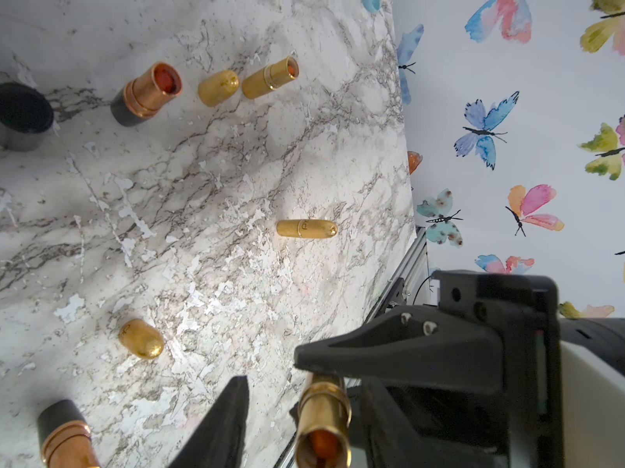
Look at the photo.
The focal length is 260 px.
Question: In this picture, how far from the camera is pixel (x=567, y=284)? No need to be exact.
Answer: 61 centimetres or so.

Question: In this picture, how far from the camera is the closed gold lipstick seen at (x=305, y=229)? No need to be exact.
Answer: 27 centimetres or so.

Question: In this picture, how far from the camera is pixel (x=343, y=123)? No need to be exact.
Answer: 40 centimetres or so.

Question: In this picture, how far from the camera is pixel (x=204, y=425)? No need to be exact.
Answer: 6 centimetres or so.

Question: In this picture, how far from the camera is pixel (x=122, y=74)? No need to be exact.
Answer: 17 centimetres or so.

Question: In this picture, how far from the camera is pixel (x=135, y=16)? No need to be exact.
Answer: 18 centimetres or so.

